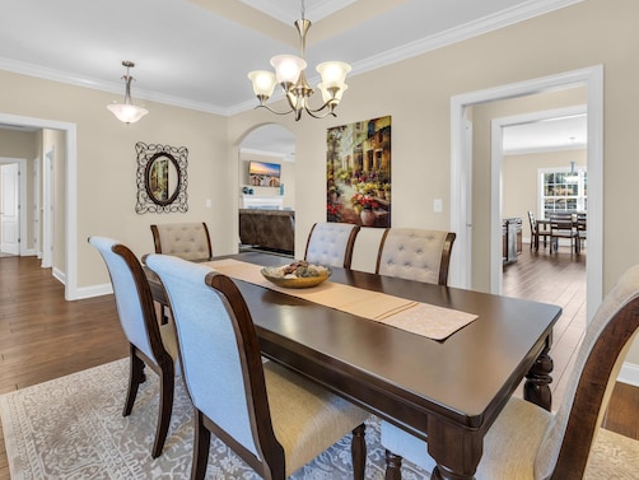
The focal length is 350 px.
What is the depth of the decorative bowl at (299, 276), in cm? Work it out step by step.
Edge pixels: (261, 274), (330, 274)
Physical span ≈ 36.8 cm
Span in pixels = 330 - 261 = 69 px
Depth = focal length · physical span / span in pixels = 350 · 36.8 / 69 = 186.7 cm
